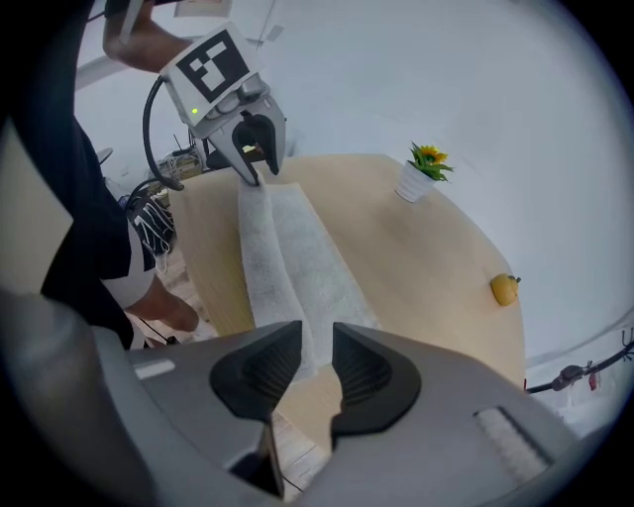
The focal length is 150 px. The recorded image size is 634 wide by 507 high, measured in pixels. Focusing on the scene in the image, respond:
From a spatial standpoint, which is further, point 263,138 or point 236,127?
point 263,138

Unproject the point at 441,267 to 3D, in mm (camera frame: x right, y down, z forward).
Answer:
(264, 39, 268)

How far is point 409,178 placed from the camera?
1.220 feet

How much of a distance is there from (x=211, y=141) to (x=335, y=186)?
0.271 m

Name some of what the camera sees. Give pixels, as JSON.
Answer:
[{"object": "white wall", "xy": [396, 79]}]

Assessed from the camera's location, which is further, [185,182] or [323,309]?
[185,182]

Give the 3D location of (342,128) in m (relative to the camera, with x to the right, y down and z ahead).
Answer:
(0.169, -0.879, 0.896)

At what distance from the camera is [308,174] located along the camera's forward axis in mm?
348

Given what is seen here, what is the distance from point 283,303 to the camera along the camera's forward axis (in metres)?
0.152

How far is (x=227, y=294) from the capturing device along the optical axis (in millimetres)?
148

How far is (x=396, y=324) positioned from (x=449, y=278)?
0.197 meters

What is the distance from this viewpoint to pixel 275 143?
0.182m

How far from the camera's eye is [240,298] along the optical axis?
0.490 feet

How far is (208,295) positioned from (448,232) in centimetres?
59.6

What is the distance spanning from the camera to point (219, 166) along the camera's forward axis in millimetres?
883

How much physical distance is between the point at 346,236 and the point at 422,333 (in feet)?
0.625

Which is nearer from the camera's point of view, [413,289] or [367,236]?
[413,289]

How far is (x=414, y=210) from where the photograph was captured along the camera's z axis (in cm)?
39.3
